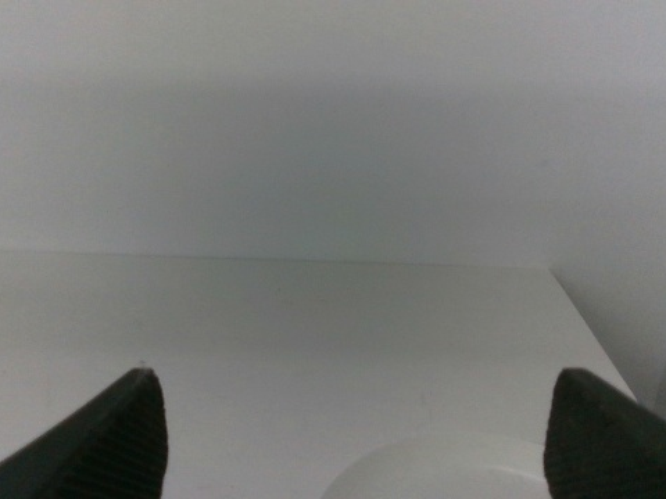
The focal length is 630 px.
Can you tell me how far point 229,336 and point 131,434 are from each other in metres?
0.428

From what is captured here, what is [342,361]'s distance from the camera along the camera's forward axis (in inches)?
19.42

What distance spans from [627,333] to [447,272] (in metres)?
0.218

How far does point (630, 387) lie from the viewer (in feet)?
2.362

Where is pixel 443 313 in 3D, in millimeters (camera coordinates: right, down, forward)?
(100, 59, 571)

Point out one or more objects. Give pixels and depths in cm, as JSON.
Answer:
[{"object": "white bowl", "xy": [464, 470], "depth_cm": 37.4}]

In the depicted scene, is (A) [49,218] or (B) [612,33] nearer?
(B) [612,33]

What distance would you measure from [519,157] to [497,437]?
33.0 cm

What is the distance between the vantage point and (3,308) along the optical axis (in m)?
0.539

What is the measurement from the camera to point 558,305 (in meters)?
0.593

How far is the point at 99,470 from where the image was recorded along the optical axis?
8.8 cm

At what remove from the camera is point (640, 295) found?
67.8 cm

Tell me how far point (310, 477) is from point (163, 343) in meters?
0.188

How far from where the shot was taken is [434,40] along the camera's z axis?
0.586 metres

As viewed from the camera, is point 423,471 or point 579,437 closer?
point 579,437

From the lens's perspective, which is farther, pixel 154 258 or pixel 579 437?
pixel 154 258

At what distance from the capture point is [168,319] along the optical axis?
0.539m

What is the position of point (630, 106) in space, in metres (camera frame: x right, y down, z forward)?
(0.283, -0.136, 0.603)
